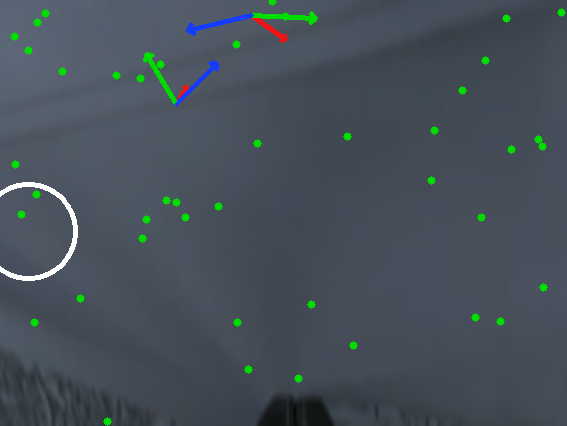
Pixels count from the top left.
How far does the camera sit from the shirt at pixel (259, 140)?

167 millimetres

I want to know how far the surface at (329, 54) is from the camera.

158 millimetres

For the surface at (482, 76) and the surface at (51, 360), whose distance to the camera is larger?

The surface at (51, 360)

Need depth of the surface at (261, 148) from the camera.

168 millimetres

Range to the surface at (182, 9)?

158 millimetres

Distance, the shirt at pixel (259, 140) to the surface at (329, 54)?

21 millimetres

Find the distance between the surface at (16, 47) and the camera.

164 millimetres

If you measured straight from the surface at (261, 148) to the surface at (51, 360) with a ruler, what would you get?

70 millimetres

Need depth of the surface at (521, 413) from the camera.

185 millimetres

